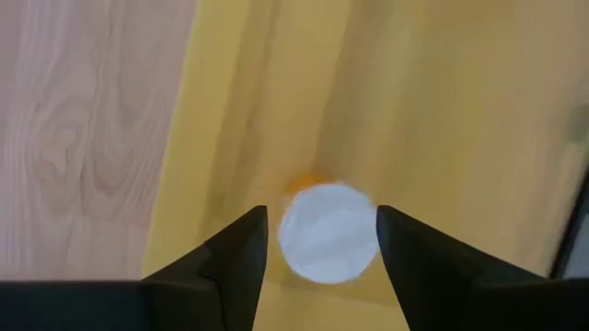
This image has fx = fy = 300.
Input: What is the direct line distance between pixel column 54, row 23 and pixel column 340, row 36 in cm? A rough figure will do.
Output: 17 cm.
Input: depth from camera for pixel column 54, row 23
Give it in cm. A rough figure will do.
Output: 17 cm.
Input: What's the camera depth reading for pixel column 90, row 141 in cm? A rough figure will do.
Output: 18 cm.
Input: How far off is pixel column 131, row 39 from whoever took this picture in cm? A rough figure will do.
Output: 18 cm.
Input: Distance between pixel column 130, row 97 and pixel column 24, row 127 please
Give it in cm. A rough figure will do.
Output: 7 cm.
